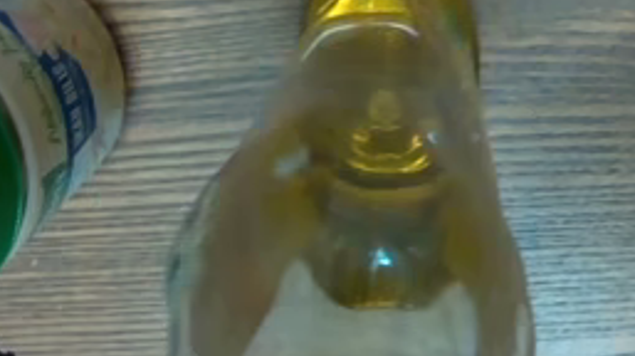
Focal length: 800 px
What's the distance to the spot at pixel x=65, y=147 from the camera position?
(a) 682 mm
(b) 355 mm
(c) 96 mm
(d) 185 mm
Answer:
(d)
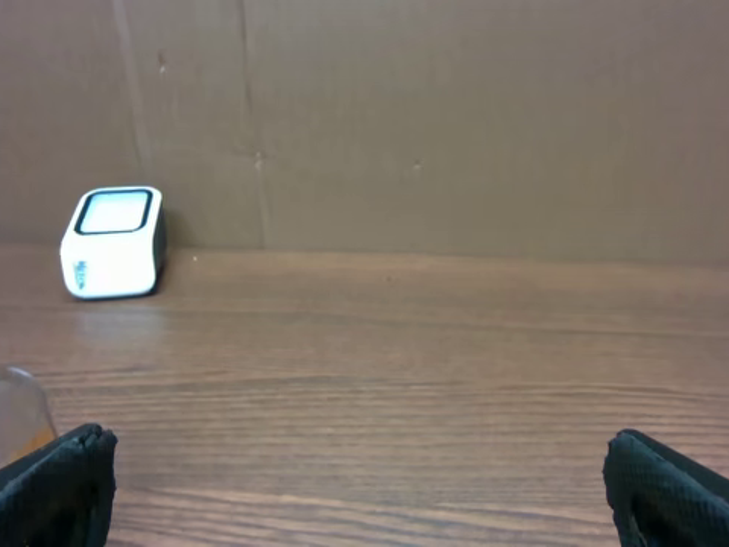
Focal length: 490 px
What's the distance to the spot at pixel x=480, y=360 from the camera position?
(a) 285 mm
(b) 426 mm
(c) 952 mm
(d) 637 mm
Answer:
(b)
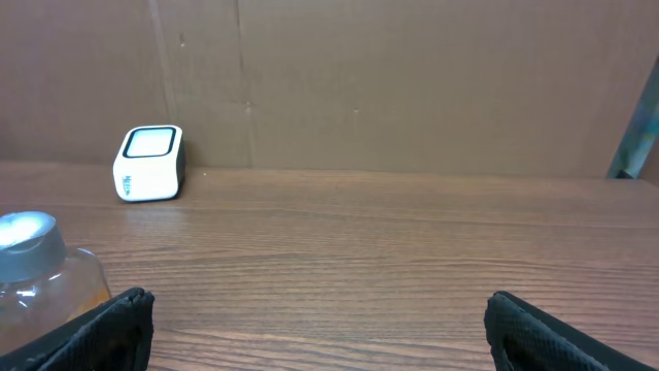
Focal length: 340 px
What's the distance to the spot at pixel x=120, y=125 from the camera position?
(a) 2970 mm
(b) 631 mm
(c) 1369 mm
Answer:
(b)
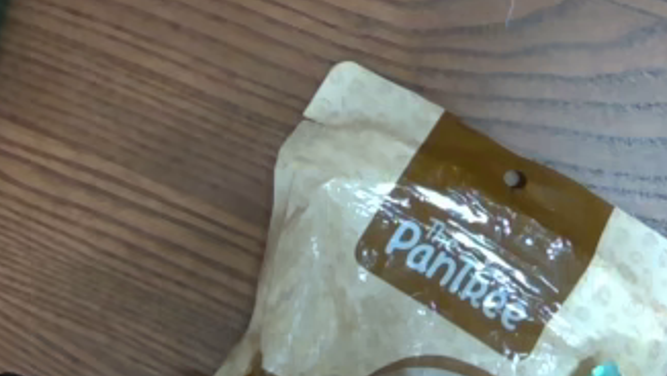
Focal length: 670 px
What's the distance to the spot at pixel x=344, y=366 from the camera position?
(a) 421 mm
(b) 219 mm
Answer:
(b)
